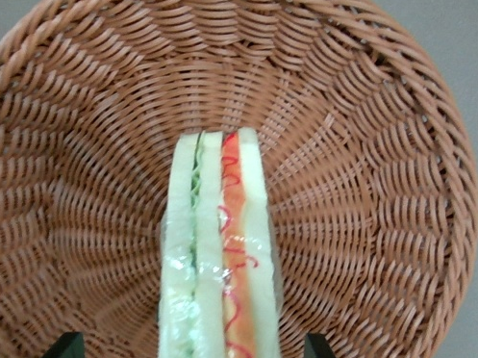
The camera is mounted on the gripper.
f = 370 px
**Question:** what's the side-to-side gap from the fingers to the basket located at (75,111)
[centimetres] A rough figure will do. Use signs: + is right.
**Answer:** -8

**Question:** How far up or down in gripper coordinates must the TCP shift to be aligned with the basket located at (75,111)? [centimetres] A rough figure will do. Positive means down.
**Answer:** -11

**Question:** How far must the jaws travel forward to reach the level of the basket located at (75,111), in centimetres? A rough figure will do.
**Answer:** 9

